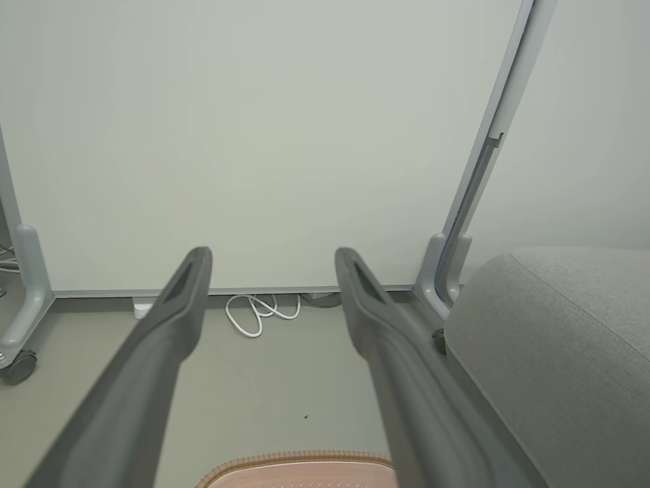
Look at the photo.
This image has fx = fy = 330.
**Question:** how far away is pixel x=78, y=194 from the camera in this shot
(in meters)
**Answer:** approx. 0.594 meters

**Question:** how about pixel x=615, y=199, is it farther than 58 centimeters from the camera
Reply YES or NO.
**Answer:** YES

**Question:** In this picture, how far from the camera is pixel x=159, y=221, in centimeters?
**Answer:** approx. 66.7 centimeters

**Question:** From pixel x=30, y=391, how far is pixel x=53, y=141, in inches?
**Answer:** approx. 18.5 inches

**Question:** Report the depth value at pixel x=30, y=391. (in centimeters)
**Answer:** approx. 55.0 centimeters

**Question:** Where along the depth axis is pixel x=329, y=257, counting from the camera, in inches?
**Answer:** approx. 32.8 inches

